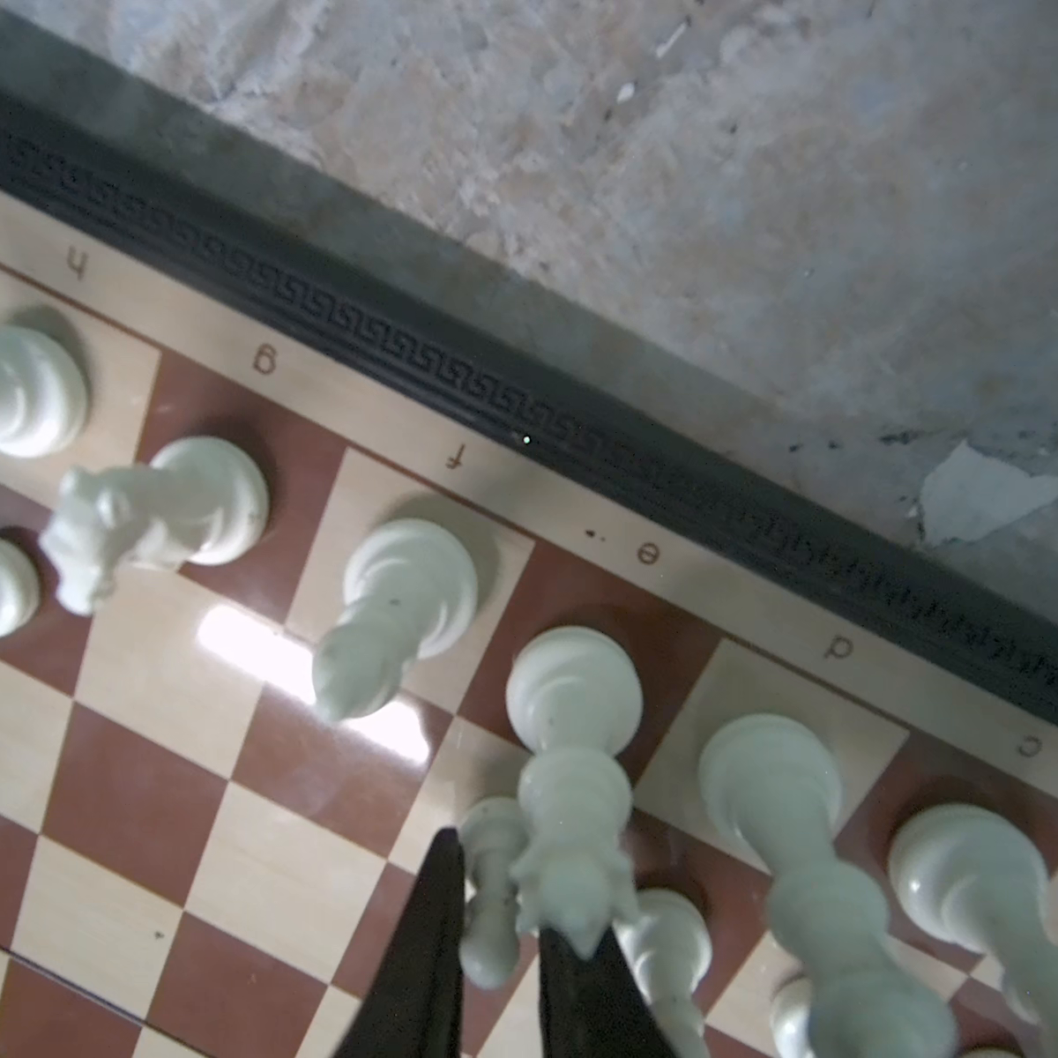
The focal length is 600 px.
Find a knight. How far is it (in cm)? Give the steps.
Pixel: (167, 512)
Edge pixels: (46, 555), (262, 474)
Apparent span = √((262 − 46)² + (555 − 474)²) = 231 px
True span ≈ 2.9 cm
Depth = focal length × true span ÷ apparent span = 600 × 2.9 ÷ 231 = 7.5 cm
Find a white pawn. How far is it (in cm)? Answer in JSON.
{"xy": [491, 825], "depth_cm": 9.3}
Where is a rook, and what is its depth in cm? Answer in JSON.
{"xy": [19, 393], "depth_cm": 8.3}
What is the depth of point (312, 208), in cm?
9.7
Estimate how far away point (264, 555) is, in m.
0.09
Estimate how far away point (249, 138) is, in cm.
9.5
